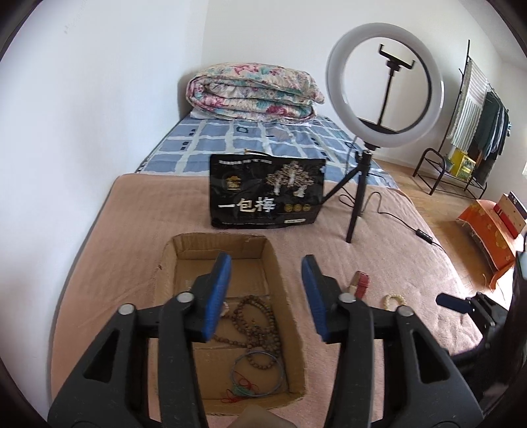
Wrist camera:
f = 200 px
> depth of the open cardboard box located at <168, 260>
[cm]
Its depth is about 29.0 cm.
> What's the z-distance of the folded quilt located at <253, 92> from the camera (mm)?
Roughly 947 mm from the viewpoint.
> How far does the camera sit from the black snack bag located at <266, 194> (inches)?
It's about 15.9 in away.
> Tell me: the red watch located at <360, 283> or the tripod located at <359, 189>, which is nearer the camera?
Closer: the red watch
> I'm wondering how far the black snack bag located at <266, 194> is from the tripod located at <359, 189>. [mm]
It comes to 204 mm.
